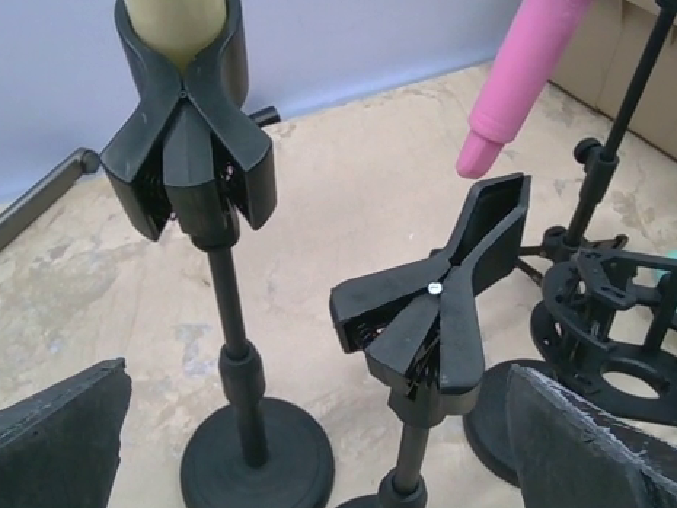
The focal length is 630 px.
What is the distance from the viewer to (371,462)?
1.495ft

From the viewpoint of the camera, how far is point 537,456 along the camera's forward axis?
0.12 meters

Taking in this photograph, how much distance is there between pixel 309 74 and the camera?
0.78 m

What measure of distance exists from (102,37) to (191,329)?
311 mm

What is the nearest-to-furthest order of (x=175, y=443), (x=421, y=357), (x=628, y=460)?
(x=628, y=460) → (x=421, y=357) → (x=175, y=443)

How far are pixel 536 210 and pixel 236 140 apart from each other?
1.702ft

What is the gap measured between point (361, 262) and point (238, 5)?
38.7 centimetres

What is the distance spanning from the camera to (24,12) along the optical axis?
57.8 centimetres

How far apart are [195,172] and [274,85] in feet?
1.94

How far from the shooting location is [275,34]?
71.8 cm

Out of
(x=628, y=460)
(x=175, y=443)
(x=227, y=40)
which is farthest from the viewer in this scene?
(x=175, y=443)

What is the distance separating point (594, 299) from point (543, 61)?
14.7cm

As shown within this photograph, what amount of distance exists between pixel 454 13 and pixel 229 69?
2.243 ft

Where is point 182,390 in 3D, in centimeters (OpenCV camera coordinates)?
(-12.3, 10.9, 49.5)

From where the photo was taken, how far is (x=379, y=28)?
0.79 metres

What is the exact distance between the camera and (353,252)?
60.6 centimetres

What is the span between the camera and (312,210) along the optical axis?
2.120 ft

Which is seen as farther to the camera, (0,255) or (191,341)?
(0,255)

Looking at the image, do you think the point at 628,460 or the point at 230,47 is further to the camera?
the point at 230,47

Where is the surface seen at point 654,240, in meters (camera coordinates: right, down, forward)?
(0.321, -0.013, 0.627)

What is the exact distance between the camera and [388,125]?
0.76 metres

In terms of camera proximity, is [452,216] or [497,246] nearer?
[497,246]

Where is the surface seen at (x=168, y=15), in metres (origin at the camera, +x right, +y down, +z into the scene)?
(-0.055, -0.076, 0.204)
